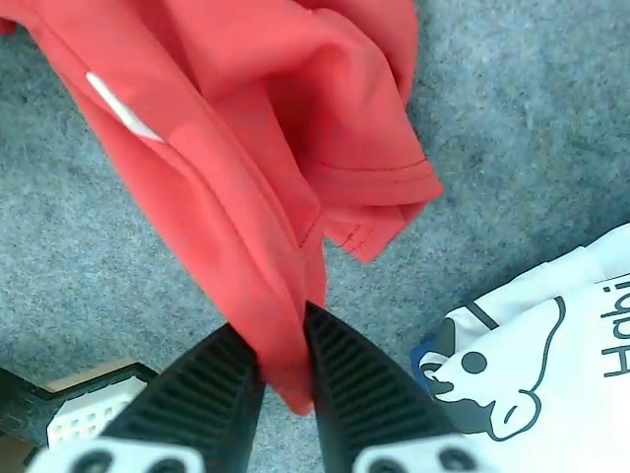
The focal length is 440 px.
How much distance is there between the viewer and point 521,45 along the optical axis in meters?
0.202

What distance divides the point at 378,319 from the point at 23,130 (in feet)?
0.663

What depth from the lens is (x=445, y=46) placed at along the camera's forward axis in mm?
201

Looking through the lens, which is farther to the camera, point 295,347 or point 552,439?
point 552,439

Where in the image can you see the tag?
[123, 109]

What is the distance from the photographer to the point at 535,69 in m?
0.206

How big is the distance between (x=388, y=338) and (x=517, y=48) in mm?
162

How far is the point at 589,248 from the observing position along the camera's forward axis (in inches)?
8.41

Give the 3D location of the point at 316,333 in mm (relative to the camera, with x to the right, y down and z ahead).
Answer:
(-2, 25, 116)

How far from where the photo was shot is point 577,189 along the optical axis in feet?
0.745

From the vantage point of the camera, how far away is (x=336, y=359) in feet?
0.345

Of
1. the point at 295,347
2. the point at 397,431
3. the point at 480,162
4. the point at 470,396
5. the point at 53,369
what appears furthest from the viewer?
the point at 53,369

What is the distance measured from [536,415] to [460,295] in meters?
0.069

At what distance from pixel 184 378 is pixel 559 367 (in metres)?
0.183

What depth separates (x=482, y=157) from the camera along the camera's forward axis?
220 millimetres

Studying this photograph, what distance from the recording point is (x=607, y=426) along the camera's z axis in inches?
8.56

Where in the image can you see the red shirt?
(247, 148)

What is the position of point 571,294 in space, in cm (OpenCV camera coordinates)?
(11.4, 2.6, 20.7)

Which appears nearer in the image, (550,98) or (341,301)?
(550,98)
